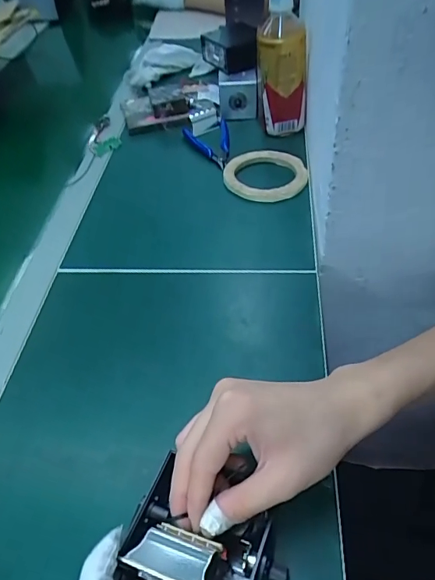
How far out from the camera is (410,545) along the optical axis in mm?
433

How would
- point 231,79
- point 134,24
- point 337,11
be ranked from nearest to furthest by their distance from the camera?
point 337,11, point 231,79, point 134,24

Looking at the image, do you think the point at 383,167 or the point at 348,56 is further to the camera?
the point at 383,167

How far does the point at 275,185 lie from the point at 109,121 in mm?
364

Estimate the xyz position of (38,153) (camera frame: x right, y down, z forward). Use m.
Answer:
(-0.456, -0.347, 1.117)

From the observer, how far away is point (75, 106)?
53.09 inches

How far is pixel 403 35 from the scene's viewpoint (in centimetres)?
31.8

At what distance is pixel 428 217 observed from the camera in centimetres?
44.5

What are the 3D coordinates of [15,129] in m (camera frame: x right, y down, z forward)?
(-0.486, -0.385, 1.053)

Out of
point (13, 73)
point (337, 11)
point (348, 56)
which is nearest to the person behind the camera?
point (337, 11)

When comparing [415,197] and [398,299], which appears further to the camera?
[398,299]

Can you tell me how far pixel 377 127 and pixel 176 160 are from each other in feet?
1.27

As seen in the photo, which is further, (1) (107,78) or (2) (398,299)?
(1) (107,78)

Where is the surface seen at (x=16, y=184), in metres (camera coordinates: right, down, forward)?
(-0.459, -0.241, 1.002)

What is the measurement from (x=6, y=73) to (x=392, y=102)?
1.02m

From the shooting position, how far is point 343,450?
0.938 feet

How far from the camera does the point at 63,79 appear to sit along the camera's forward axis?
129.8cm

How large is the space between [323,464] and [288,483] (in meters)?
0.03

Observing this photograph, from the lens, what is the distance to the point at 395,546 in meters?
0.44

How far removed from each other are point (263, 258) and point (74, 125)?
1.03m

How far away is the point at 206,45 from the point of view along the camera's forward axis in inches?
32.95

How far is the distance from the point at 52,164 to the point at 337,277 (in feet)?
2.94

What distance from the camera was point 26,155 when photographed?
106.1cm
